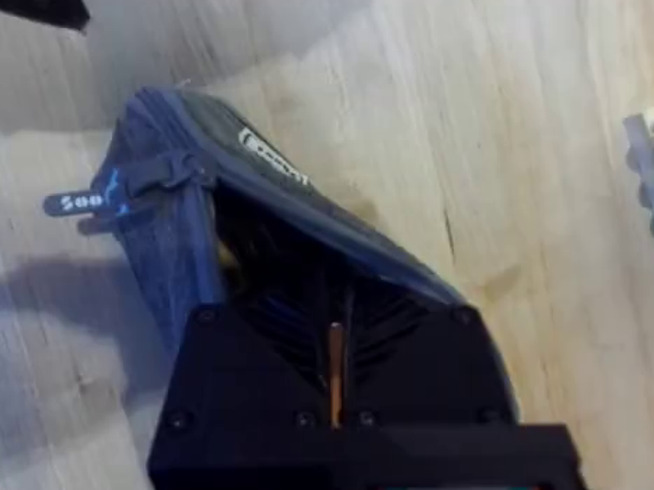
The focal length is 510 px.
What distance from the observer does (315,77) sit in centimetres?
28.0

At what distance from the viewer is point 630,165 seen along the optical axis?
36.1 centimetres

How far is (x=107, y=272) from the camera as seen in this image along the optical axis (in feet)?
0.802

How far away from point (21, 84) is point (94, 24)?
0.144 feet

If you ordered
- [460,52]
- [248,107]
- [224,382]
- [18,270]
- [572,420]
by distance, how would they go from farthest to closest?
[572,420] → [460,52] → [248,107] → [18,270] → [224,382]

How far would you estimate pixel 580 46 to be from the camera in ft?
1.129

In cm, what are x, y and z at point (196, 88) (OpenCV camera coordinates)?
(-6.6, -7.9, 25.8)

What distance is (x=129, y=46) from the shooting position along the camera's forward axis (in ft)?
0.811

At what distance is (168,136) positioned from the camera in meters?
0.196

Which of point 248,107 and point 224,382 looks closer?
point 224,382

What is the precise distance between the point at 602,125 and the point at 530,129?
2.50 inches

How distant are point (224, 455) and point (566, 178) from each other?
0.306m

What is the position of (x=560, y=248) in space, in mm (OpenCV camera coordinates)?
(155, 2, 339)

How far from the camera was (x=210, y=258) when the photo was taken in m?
0.183

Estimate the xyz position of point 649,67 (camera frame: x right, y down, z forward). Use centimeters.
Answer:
(23.3, -12.8, 36.7)

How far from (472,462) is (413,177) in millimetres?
214

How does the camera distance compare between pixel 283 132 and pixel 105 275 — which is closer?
pixel 105 275

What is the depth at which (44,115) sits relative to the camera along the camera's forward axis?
23.5 centimetres

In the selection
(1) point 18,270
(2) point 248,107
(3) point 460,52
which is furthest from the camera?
(3) point 460,52

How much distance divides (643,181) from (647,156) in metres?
0.019

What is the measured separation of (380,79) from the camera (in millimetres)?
293

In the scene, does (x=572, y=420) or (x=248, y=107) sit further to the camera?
(x=572, y=420)

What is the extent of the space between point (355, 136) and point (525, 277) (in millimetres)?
145
